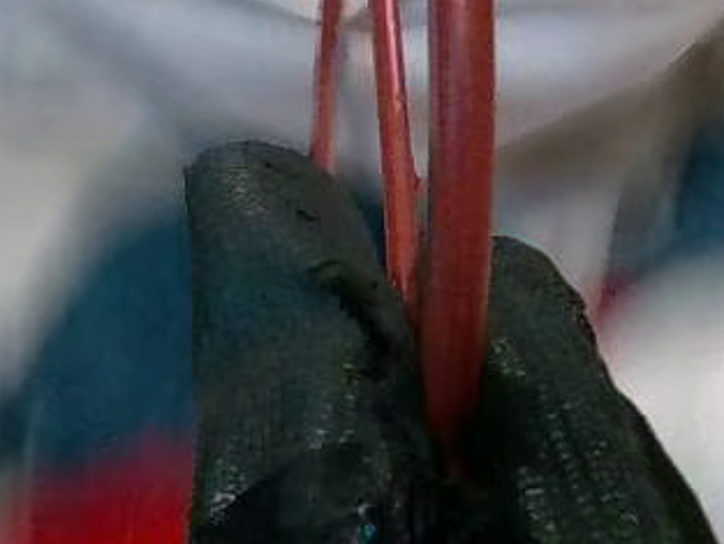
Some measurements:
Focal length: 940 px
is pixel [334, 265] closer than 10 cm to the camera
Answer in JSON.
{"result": true}
